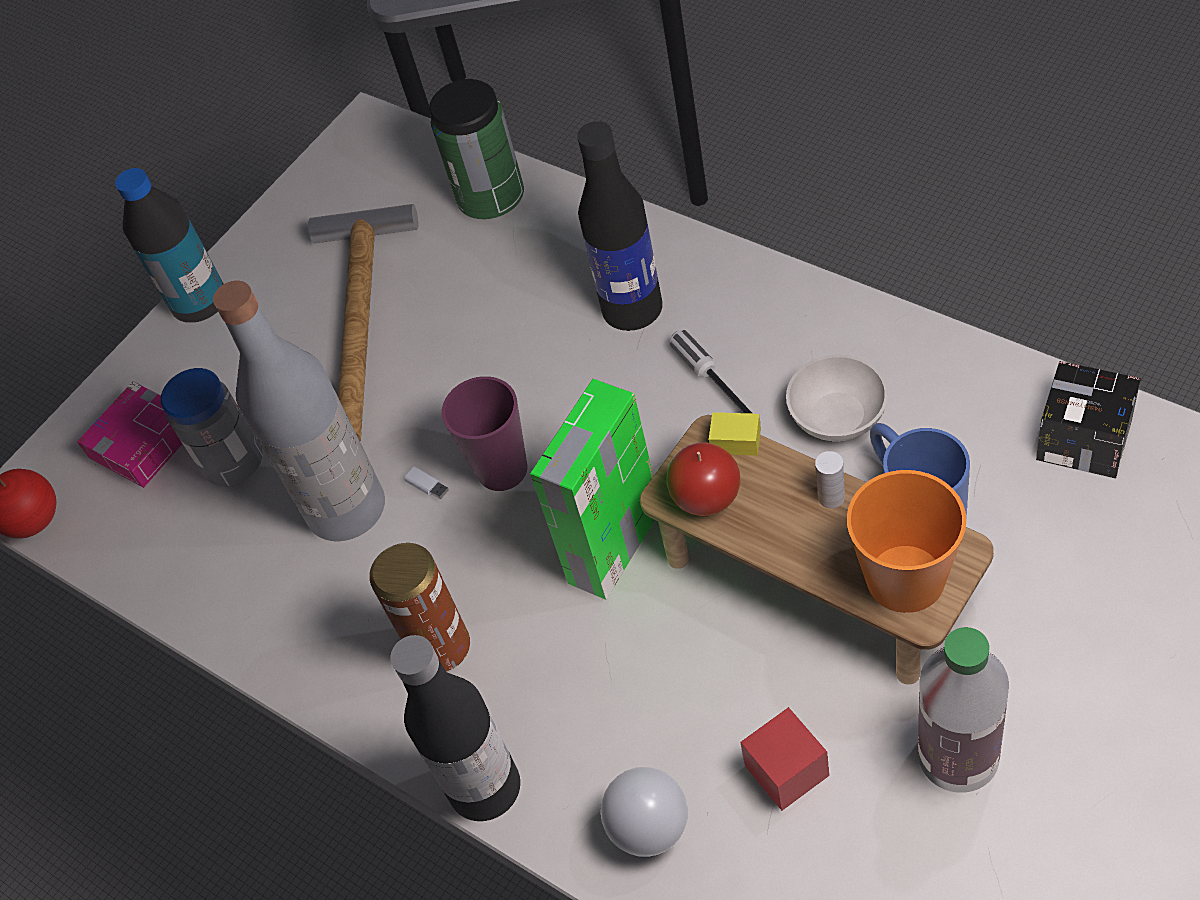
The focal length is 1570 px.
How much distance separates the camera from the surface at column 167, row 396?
Around 1.40 metres
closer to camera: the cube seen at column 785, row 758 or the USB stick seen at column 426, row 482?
The cube
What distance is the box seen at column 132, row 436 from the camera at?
Around 1.49 metres
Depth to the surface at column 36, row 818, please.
Around 2.04 metres
